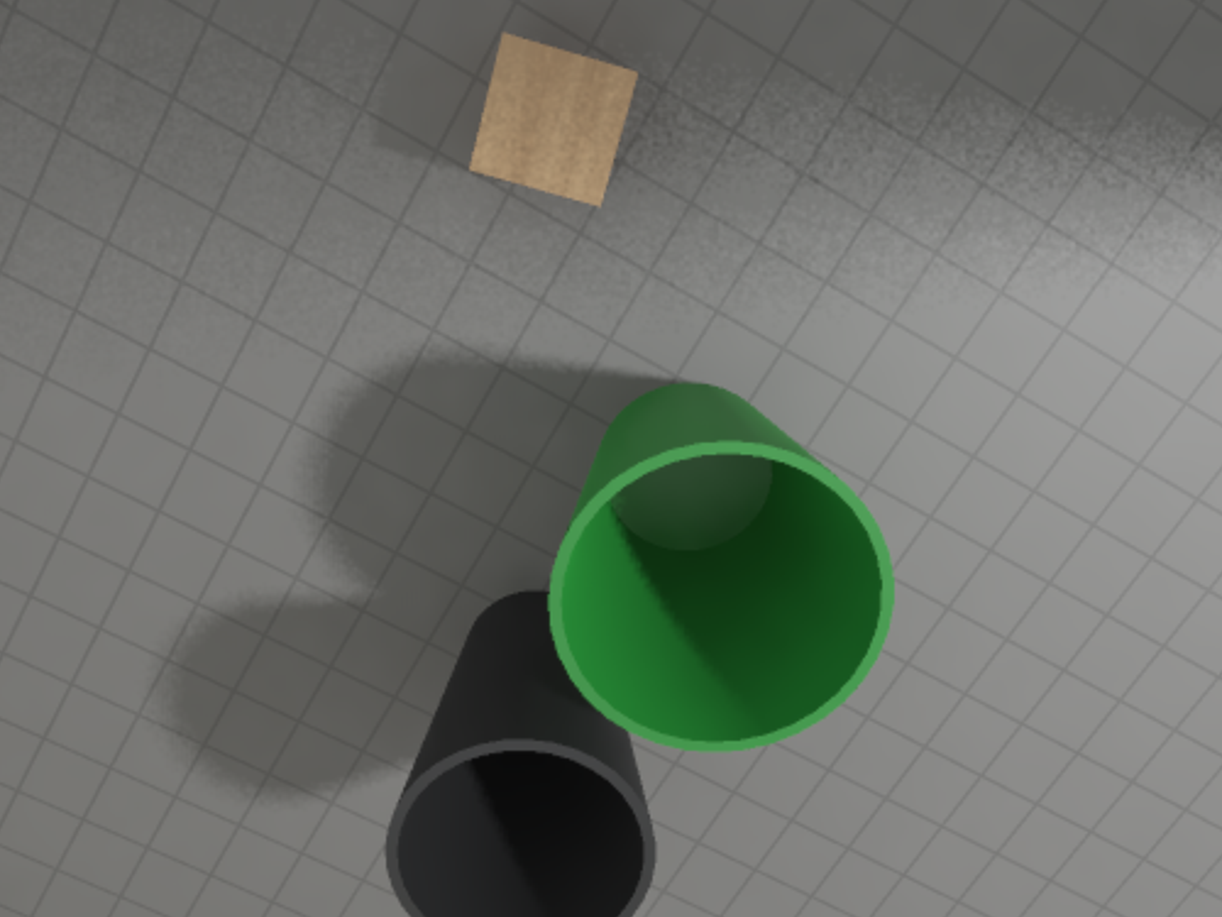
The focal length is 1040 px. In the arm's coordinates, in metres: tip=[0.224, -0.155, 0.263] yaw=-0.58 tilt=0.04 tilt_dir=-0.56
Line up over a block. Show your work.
Block: at (553, 121)
Spot straight below the gripper: (594, 237)
Gap right in the picture ≈ -0.011 m
Gap up in the picture ≈ 0.036 m
Picture right, in the arm's axes = (cos(yaw), sin(yaw)) = (cos(-0.58), sin(-0.58)) = (0.836, -0.548)
Picture up, in the arm's axes = (-sin(yaw), cos(yaw)) = (0.548, 0.836)
Move = gap right * picture right + gap up * picture up = -0.011 * (0.836, -0.548) + 0.036 * (0.548, 0.836) = (0.011, 0.036) m
Goal = tip + move = (0.224, -0.155) + (0.011, 0.036) = (0.235, -0.119) m
Length of the move = sqrt(0.011^2 + 0.036^2) = 0.038 m
Lined up before moving (within 0.02 m)? 0.038 >= 0.02, so no
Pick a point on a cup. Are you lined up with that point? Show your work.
Cup: at (717, 578)
Spot straight below the gripper: (594, 237)
Gap right in the picture ≈ 0.036 m
Gap up in the picture ≈ -0.102 m
Picture right, in the arm's axes = (cos(yaw), sin(yaw)) = (cos(-0.58), sin(-0.58)) = (0.836, -0.548)
Picture up, in the arm's axes = (-sin(yaw), cos(yaw)) = (0.548, 0.836)
Move = gap right * picture right + gap up * picture up = 0.036 * (0.836, -0.548) + (-0.102) * (0.548, 0.836) = (-0.026, -0.105) m
Goal = tip + move = (0.224, -0.155) + (-0.026, -0.105) = (0.198, -0.260) m
Length of the move = sqrt((-0.026)^2 + (-0.105)^2) = 0.108 m
Lined up (within 0.02 m)? 0.108 >= 0.02, so no
